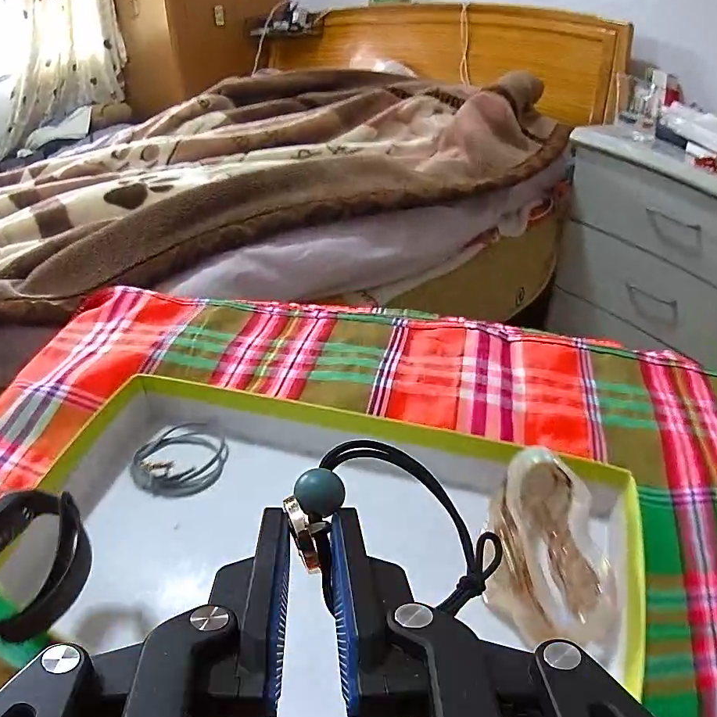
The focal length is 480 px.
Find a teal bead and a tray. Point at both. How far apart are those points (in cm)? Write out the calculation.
Teal bead: pixel (318, 493), depth ≈ 11.9 cm
Tray: pixel (158, 550), depth ≈ 21.9 cm
Difference in the image plane ≈ 8.9 cm
Depth difference = 21.9 - 11.9 = 10.0 cm
Total distance = √(difference in the image plane² + depth difference²) = √(8.9² + 10.0²) = 13.4 cm
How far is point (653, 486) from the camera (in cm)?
21.5
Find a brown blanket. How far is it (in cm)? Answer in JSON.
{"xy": [166, 215], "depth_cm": 50.6}
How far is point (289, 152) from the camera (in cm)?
85.0
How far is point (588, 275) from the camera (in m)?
0.730
